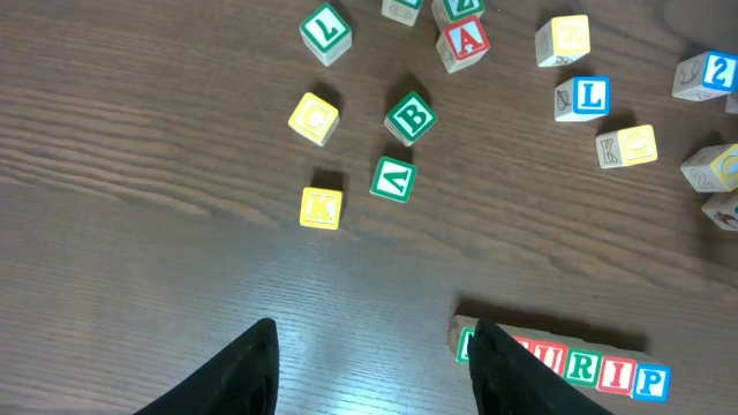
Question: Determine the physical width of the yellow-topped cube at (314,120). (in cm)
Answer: 3.3 cm.

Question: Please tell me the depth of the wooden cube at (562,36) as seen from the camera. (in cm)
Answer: 29.6 cm.

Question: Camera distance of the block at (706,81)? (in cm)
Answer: 30.2 cm.

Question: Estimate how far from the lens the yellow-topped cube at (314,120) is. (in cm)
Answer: 29.1 cm.

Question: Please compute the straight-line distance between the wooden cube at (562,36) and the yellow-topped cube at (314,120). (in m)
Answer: 0.208 m.

